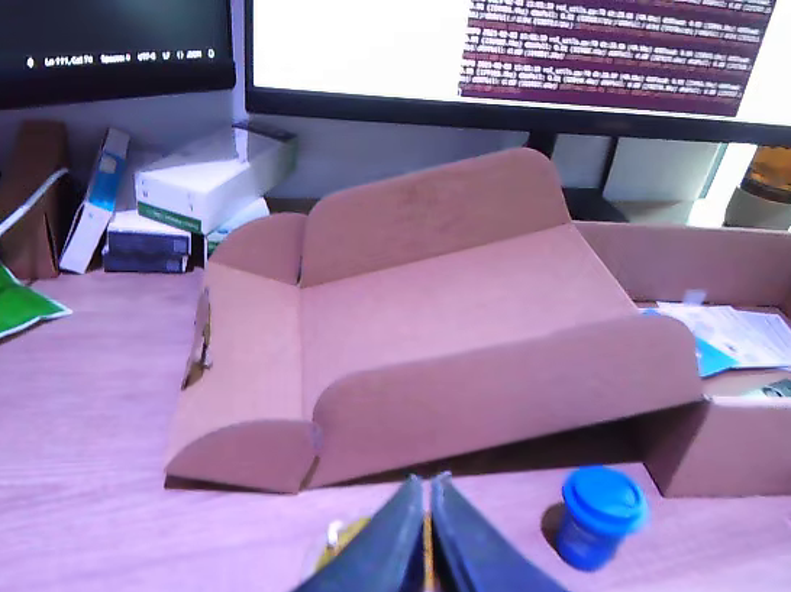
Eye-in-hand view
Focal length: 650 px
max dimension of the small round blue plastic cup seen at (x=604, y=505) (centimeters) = 4.8
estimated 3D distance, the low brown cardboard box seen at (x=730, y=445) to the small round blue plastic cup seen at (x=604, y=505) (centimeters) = 9.6
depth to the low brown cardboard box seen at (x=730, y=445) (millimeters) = 334
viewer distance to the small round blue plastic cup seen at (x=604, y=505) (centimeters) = 28.3
